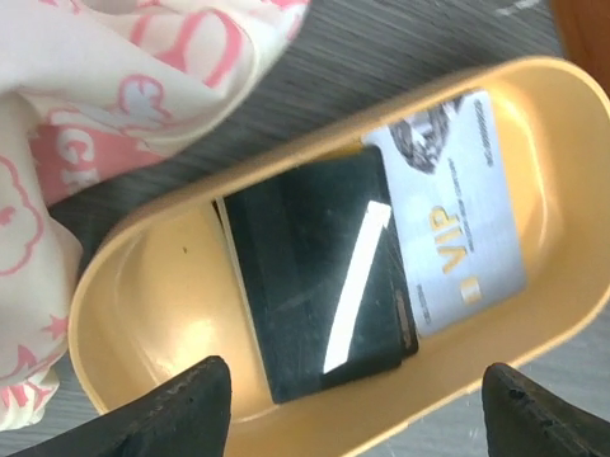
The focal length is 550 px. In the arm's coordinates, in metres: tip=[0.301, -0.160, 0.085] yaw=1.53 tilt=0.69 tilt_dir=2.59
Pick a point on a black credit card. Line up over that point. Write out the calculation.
Black credit card: pixel (309, 218)
Going straight down, the gripper lands at: (298, 318)
Error right in the picture ≈ 0.005 m
Error up in the picture ≈ 0.035 m
Picture right, in the arm's axes = (cos(yaw), sin(yaw)) = (cos(1.53), sin(1.53)) = (0.041, 0.999)
Picture up, in the arm's axes = (-sin(yaw), cos(yaw)) = (-0.999, 0.041)
Move = error right × picture right + error up × picture up = 0.005 × (0.041, 0.999) + 0.035 × (-0.999, 0.041) = (-0.035, 0.006) m
New position = tip + move = (0.301, -0.160) + (-0.035, 0.006) = (0.266, -0.154) m
Length of the move = √((-0.035)² + 0.006²) = 0.036 m
Already lined up (within 0.02 m)? 0.036 ≥ 0.02, so no
